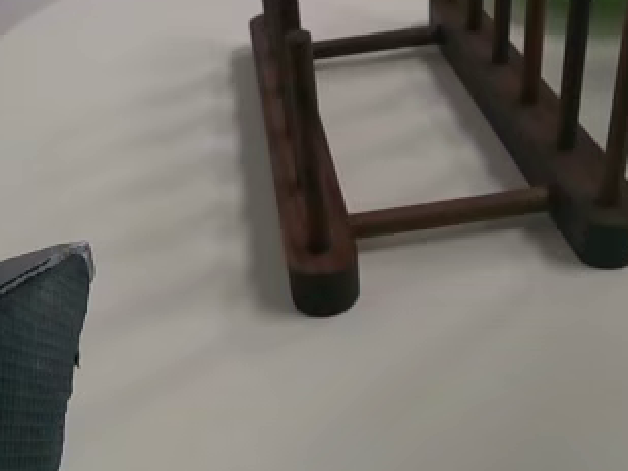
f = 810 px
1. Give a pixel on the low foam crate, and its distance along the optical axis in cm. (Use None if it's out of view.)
None
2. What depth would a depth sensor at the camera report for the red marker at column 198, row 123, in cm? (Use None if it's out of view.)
None
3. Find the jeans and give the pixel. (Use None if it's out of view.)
None
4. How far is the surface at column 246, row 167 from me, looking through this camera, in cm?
35.8
